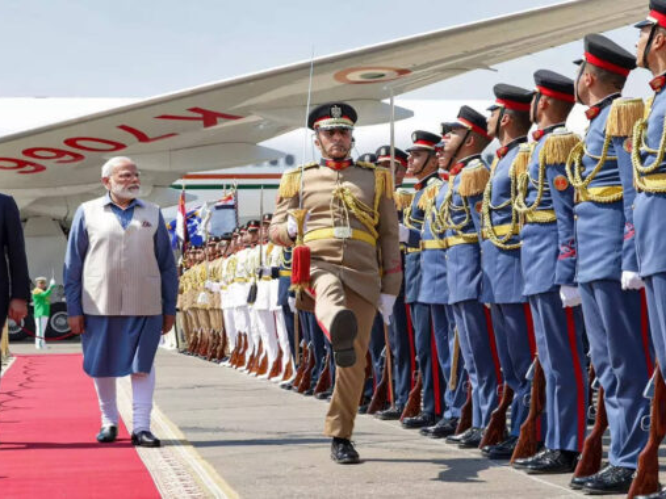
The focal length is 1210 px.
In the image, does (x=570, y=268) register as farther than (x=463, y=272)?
No

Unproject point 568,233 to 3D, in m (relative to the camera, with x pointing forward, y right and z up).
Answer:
(5.14, 1.00, 0.07)

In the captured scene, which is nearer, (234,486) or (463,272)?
(234,486)

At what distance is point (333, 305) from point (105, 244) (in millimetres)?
1673

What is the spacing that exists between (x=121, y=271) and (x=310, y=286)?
53.9 inches

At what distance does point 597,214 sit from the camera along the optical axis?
481cm

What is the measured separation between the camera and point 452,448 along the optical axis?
247 inches

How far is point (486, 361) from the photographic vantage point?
6275 mm

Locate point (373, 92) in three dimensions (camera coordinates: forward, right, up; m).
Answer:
(13.37, 0.45, 1.74)

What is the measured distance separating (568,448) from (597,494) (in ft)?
1.99

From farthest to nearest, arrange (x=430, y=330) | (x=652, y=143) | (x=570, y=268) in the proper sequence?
(x=430, y=330) → (x=570, y=268) → (x=652, y=143)

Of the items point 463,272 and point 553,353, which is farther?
point 463,272

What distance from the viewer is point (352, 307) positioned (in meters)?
5.83

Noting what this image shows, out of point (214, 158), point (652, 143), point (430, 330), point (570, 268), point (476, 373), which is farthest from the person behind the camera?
point (214, 158)

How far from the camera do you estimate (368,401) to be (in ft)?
29.0

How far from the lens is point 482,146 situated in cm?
664

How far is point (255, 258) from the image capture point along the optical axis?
1331 centimetres

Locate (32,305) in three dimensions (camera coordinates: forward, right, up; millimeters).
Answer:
(18864, -4695, -871)

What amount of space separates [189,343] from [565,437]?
14.0m

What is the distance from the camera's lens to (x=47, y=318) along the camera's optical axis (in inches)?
741

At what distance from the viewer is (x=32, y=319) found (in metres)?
19.4

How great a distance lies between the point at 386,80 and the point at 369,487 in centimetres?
871

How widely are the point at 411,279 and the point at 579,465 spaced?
9.39ft
